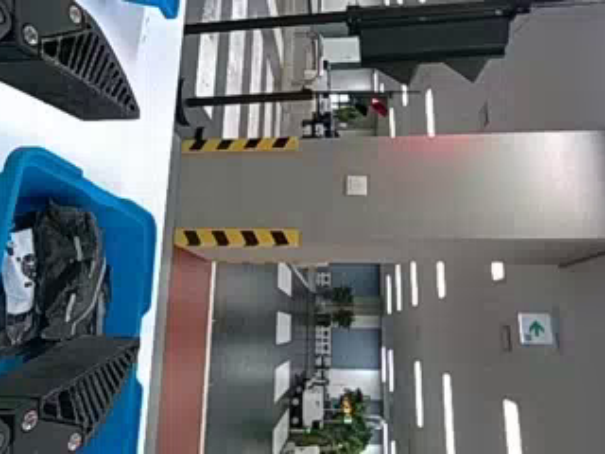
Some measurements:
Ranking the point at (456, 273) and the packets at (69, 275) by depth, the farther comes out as the point at (456, 273).
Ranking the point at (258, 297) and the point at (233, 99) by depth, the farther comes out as the point at (258, 297).
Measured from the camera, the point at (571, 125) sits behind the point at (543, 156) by 0.45 m.
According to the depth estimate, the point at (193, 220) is 2.61 m from the camera.
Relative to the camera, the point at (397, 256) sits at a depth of 2.92 m.
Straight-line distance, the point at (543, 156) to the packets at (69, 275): 2.76 m.
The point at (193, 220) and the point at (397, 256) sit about 1.42 m from each other.
